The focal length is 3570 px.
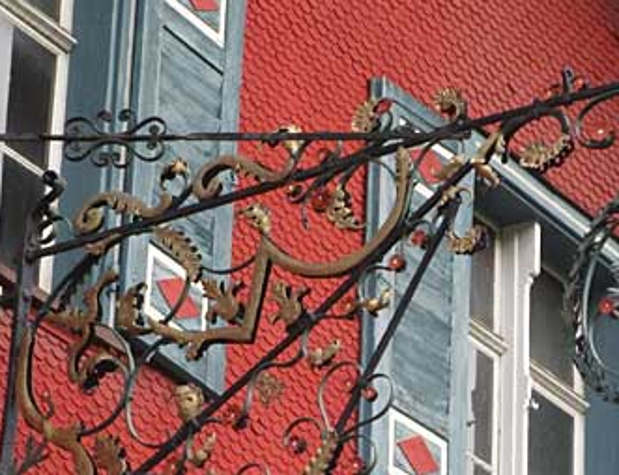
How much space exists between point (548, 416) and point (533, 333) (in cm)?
29

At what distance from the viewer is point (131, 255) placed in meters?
9.79

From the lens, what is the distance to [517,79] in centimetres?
1218

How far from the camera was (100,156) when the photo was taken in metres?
9.35

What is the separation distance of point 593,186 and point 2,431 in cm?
391

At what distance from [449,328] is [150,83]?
1.62 metres

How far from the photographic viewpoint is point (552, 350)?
1230cm

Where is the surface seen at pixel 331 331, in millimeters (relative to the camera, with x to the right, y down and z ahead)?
(68, 285, 10772)

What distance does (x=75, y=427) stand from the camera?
28.7 feet

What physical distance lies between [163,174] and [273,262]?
48cm

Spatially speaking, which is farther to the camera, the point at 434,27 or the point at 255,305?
the point at 434,27

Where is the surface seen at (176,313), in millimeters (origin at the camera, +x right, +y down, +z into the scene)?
(-340, 194, 9146)

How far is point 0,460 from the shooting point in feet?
29.5

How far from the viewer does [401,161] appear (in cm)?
829

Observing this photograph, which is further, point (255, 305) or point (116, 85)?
point (116, 85)

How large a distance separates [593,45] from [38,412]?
169 inches

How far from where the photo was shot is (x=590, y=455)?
12312 mm

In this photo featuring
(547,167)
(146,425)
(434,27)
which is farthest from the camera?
(434,27)

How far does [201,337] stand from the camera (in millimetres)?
8433

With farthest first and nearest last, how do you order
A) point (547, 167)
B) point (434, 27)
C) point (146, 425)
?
point (434, 27)
point (146, 425)
point (547, 167)

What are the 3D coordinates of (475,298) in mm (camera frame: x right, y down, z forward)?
(556, 203, 11922)

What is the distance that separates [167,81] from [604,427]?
9.07ft

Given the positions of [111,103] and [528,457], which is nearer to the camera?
[111,103]
